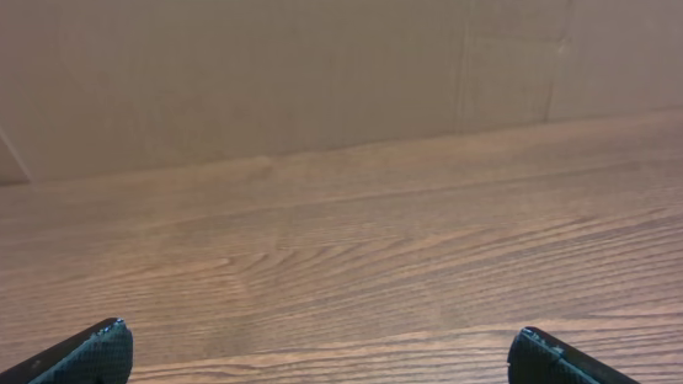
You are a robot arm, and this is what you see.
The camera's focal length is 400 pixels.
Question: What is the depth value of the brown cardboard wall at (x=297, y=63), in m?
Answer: It's about 0.549 m away.

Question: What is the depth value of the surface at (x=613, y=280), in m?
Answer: It's about 0.335 m away.

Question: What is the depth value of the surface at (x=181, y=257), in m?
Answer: It's about 0.403 m away.

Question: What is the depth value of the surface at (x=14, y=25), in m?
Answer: It's about 0.484 m away.

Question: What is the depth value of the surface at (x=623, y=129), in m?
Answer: It's about 0.593 m away.

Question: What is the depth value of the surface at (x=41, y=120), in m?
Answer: It's about 0.550 m away.

